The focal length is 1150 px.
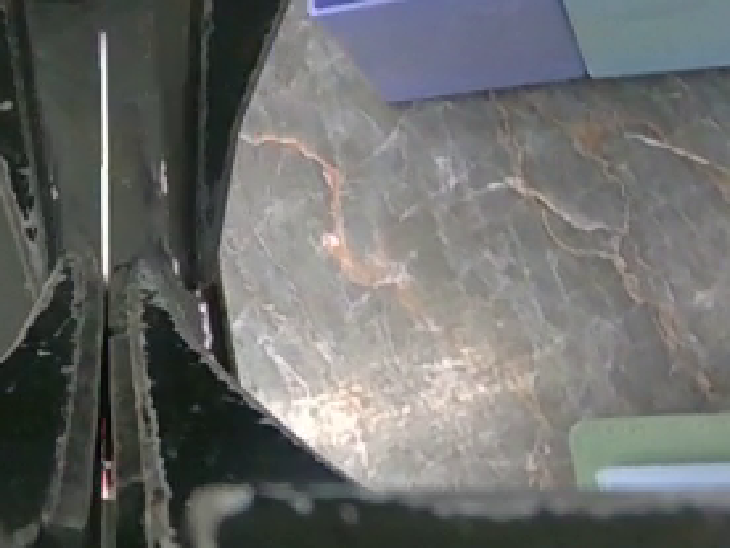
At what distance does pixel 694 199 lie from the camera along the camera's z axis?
0.382m

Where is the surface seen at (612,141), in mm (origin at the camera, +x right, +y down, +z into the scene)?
(78, -44, 396)

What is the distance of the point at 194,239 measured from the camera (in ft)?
0.634

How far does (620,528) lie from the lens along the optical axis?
0.037 m

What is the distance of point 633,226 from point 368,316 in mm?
89

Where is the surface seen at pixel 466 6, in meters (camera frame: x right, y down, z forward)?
(0.030, -0.082, 0.355)

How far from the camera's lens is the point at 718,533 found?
0.037 metres

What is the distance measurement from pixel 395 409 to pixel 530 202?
0.081 meters

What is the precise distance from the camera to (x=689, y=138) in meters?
0.389

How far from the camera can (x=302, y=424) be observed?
39.6cm

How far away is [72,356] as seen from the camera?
4.11 inches

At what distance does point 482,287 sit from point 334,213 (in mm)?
60

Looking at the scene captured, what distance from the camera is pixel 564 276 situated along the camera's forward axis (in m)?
0.386

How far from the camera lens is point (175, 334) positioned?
11.2 cm

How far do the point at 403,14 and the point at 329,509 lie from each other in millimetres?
336

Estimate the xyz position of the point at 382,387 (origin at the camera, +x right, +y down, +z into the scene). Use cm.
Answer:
(0.4, 3.7, 39.2)
